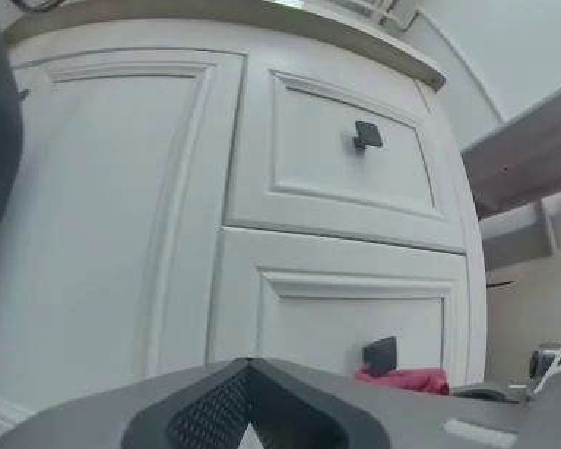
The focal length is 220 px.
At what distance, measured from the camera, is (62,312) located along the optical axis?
0.11 meters

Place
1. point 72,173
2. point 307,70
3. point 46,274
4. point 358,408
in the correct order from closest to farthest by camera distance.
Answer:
point 358,408
point 46,274
point 72,173
point 307,70

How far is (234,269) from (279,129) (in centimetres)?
14.2

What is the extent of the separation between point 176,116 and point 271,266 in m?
0.17

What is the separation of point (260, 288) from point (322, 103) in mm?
219

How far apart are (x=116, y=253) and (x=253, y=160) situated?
0.14m

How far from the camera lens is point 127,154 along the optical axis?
0.537ft

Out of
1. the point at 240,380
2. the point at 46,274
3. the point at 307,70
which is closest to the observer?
the point at 240,380

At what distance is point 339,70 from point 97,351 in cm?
40.7

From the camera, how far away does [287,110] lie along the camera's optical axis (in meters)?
0.22

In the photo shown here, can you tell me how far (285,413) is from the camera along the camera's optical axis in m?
0.07

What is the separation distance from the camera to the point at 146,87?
0.19 metres

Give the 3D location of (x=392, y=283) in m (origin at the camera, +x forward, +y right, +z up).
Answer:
(0.188, 0.102, -0.051)

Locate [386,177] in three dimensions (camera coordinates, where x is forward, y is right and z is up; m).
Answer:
(0.237, 0.117, 0.053)

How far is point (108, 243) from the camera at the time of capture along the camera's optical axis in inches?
5.39

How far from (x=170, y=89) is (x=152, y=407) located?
0.855 ft

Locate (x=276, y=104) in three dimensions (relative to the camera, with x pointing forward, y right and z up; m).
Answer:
(0.221, -0.002, 0.125)

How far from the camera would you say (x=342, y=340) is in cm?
16.4

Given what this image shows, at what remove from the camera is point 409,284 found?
0.19 metres

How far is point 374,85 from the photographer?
29.1cm

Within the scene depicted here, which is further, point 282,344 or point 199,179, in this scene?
point 199,179

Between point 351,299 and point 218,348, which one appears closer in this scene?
point 218,348

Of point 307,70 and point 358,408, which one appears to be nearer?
point 358,408
